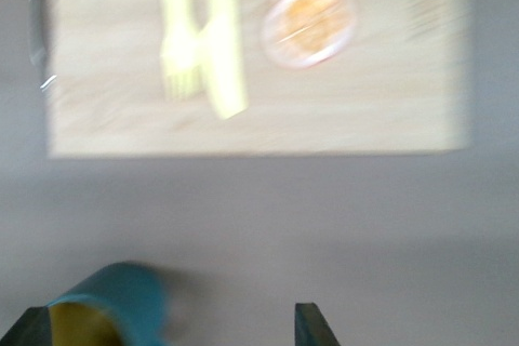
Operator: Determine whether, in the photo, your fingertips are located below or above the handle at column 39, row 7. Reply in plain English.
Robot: The fingertips appear below the handle at column 39, row 7 in the photo.
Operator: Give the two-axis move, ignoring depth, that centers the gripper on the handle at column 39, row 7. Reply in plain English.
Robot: Before approaching the handle at column 39, row 7, the arm must first move 131 mm left and 171 mm up.
